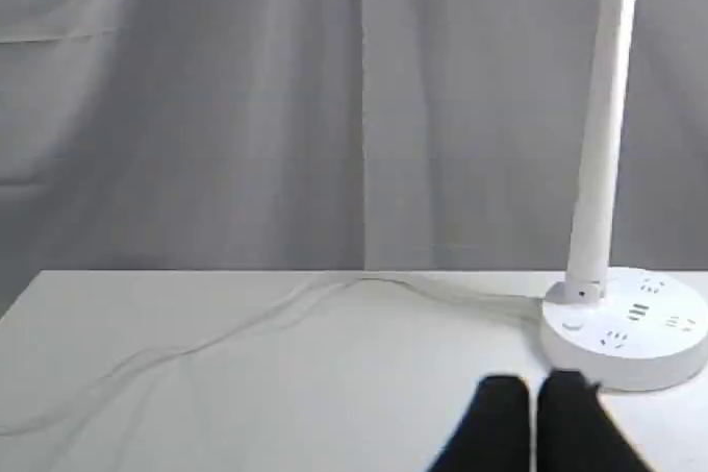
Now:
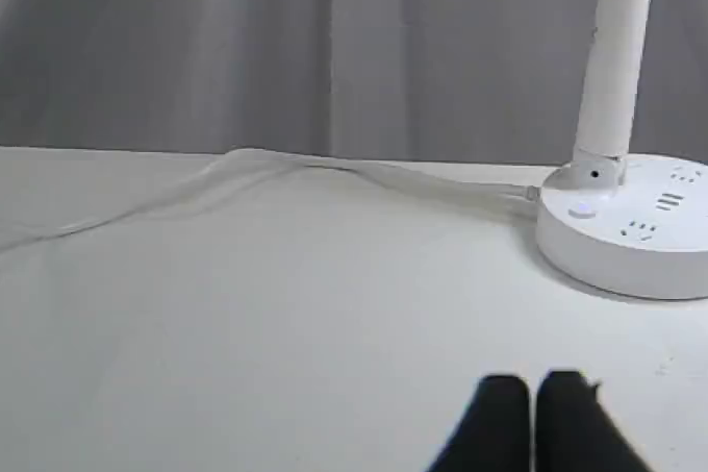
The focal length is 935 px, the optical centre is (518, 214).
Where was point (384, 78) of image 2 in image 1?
[410, 153]
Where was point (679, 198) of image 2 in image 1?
[645, 308]
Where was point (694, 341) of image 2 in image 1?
[654, 425]
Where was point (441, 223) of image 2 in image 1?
[469, 329]
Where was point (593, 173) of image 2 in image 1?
[581, 293]
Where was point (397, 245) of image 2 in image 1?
[436, 350]
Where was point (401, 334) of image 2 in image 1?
[444, 427]
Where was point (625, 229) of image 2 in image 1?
[604, 339]
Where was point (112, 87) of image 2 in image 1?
[175, 167]
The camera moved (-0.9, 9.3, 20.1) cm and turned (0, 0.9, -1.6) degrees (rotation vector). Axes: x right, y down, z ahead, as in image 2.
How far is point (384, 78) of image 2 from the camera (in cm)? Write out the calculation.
Same point in image 1: (410, 153)
Lens distortion: small
Corrected for the turn = (410, 153) rotated by (0, -0.9, 1.6) degrees = (397, 150)
Disparity in y = 150 - 78 = 72 px
Pixels from centre = 150 - 214 = -64 px
Depth = (focal length × move down - pixels from centre × move ahead) / disparity = (935 × 9.3 - (-64) × 20.1) / 72 = (8695.5 - (-1286.4)) / 72 = 9981.9 / 72 = 138.6 cm
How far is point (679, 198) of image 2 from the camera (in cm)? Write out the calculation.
Same point in image 1: (645, 308)
Lens distortion: small
Corrected for the turn = (645, 308) rotated by (0, -0.9, 1.6) degrees = (627, 311)
Disparity in y = 311 - 198 = 113 px
Pixels from centre = 311 - 214 = 97 px
Depth = (focal length × move down - pixels from centre × move ahead) / disparity = (935 × 9.3 - 97 × 20.1) / 113 = (8695.5 - 1949.7) / 113 = 6745.8 / 113 = 59.7 cm
